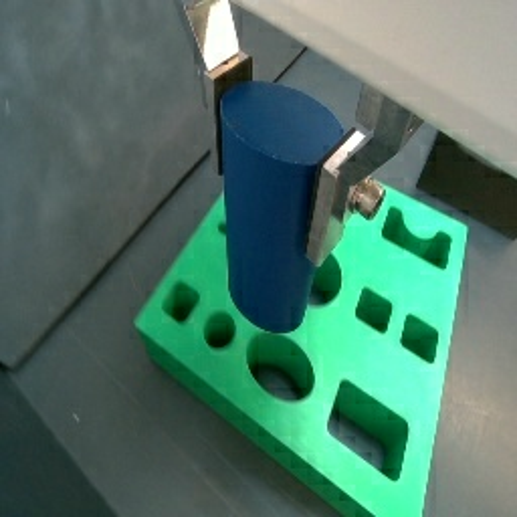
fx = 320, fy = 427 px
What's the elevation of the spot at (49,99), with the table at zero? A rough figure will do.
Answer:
104mm
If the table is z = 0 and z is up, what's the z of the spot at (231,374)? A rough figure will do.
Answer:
49mm
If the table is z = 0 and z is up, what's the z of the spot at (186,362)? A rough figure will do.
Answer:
49mm
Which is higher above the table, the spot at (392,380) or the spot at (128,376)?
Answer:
the spot at (392,380)
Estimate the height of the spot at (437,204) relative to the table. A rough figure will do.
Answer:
0mm
